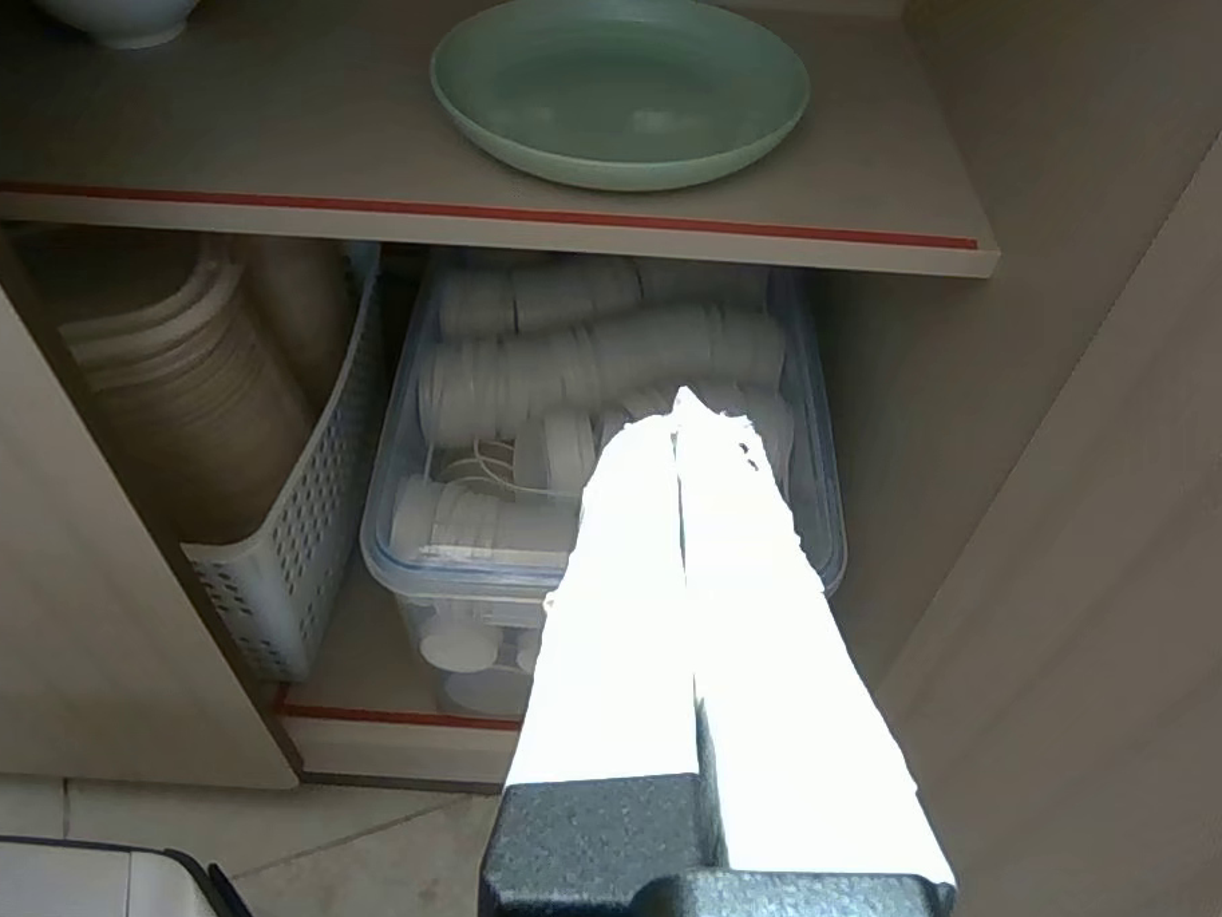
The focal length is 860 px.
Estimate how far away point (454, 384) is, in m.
0.64
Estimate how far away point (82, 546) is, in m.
0.43
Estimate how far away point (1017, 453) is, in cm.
39.2
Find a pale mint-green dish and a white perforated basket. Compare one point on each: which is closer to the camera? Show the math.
Pale mint-green dish: at (628, 95), depth ≈ 48.8 cm
White perforated basket: at (271, 577), depth ≈ 59.8 cm
Compare the depths: 48.8 < 59.8
Closer: pale mint-green dish
